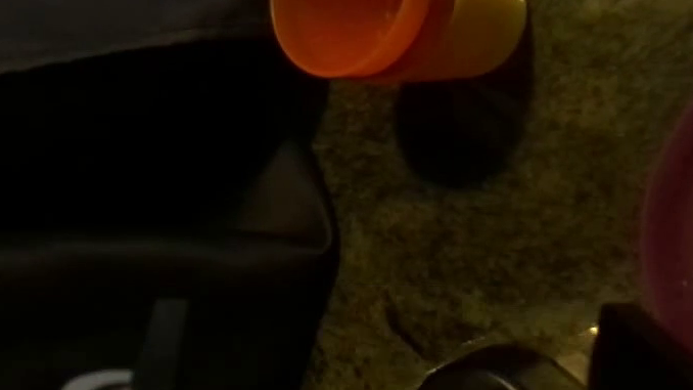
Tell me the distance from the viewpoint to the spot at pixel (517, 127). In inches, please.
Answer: 16.3
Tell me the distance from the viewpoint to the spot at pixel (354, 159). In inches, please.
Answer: 18.8
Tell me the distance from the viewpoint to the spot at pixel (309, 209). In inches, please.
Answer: 19.0
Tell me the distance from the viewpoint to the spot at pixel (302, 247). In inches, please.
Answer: 18.7
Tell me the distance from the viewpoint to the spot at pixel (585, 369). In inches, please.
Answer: 15.4
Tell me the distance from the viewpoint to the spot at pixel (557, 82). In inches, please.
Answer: 15.8
